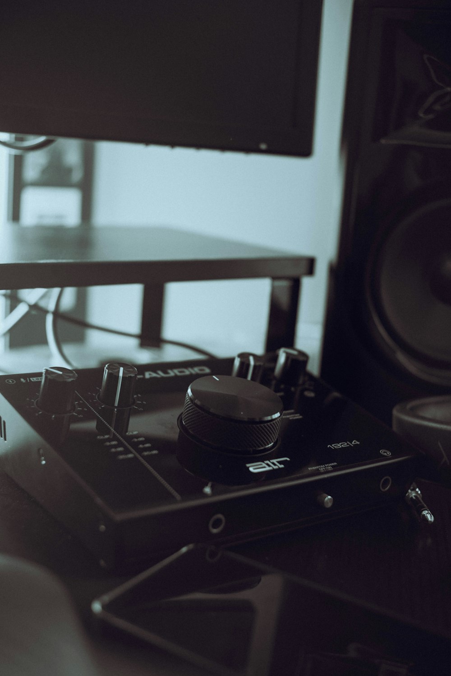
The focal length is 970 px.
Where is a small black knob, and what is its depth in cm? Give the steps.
Location: (57, 390)
Opposite edges: (53, 414), (61, 366)
Size in the image = √((61 - 53)² + (414 - 366)²) = 49 px
True size ≈ 2.4 cm
Depth = focal length · true size / size in the image = 970 · 2.4 / 49 = 47.5 cm
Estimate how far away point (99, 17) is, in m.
0.571
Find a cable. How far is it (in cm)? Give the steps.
Location: (54, 327)
Opposite edges: (52, 290), (62, 365)
Size in the image = √((62 - 52)² + (365 - 290)²) = 76 px
True size ≈ 5.9 cm
Depth = focal length · true size / size in the image = 970 · 5.9 / 76 = 75.3 cm
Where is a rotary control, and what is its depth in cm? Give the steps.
Location: (228, 428)
Opposite edges: (197, 474), (258, 383)
Size in the image = √((258 - 197)² + (474 - 383)²) = 110 px
True size ≈ 5.2 cm
Depth = focal length · true size / size in the image = 970 · 5.2 / 110 = 45.9 cm
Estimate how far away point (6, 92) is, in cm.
54.6
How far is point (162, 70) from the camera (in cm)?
60.0
